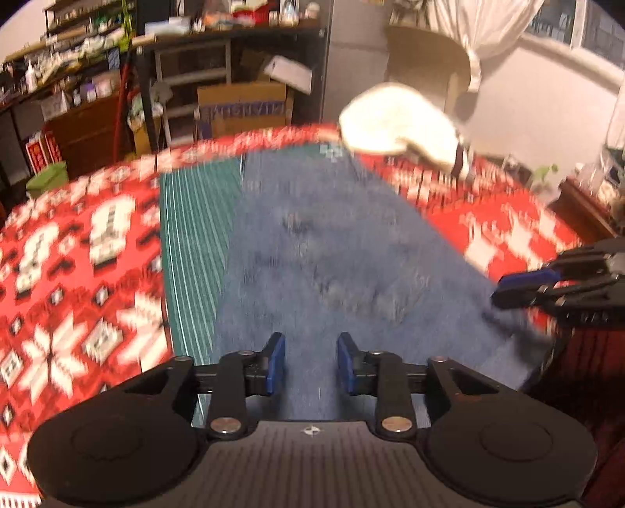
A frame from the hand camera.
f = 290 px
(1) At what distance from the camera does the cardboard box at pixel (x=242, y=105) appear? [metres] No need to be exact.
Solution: 1.32 m.
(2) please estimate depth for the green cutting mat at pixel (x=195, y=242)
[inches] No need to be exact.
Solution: 11 in.
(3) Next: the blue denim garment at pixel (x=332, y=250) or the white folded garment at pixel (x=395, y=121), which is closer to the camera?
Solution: The blue denim garment.
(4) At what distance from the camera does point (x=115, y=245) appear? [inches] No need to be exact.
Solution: 11 in.
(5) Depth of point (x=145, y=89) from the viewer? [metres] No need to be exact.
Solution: 1.05 m.
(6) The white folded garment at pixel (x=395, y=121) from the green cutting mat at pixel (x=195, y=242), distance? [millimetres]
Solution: 397 mm.
